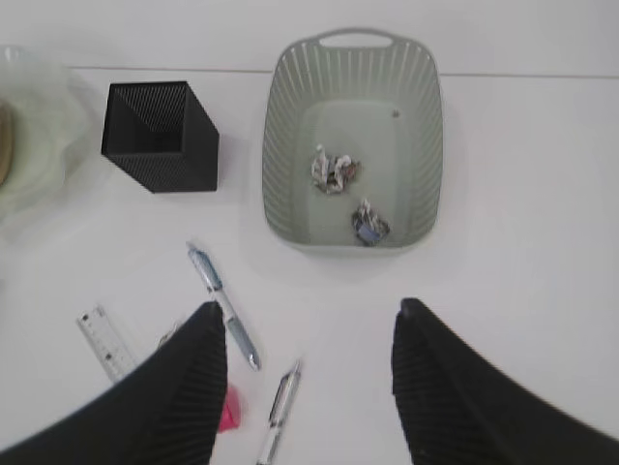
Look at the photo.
(1) Pick the nearer of the surface at (429,385) and the surface at (499,123).
Solution: The nearer one is the surface at (429,385).
(2) Pick the nearer of the surface at (231,37) and the surface at (397,65).
Solution: The nearer one is the surface at (397,65).
(3) Pick the nearer of the surface at (94,29) and the surface at (278,85).
Solution: The nearer one is the surface at (278,85).
(4) Give me the depth of the surface at (309,44). [inches]
Solution: Somewhere near 17.8 in.
(5) Between the surface at (278,85) and the surface at (231,37), what's the distance, in inches?
Solution: Somewhere around 6.2 in.
(6) How far off is the surface at (499,123) from the surface at (397,65), in inches?
Solution: ~5.1 in
